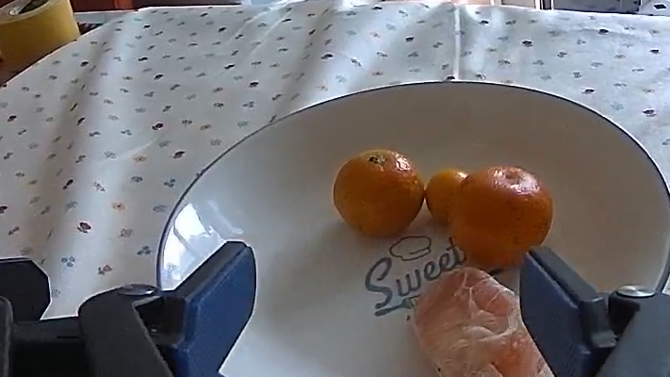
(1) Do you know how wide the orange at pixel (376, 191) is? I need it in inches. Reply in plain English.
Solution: A grasp on the orange at pixel (376, 191) requires a jaw opening of about 1.5 inches.
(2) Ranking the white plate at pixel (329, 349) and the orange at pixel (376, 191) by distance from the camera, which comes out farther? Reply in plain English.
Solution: In terms of distance to the camera, between the white plate at pixel (329, 349) and the orange at pixel (376, 191) the larger belongs to the orange.
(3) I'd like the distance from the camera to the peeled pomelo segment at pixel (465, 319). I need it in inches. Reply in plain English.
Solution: The distance between the lens and the peeled pomelo segment at pixel (465, 319) is 9.1 inches.
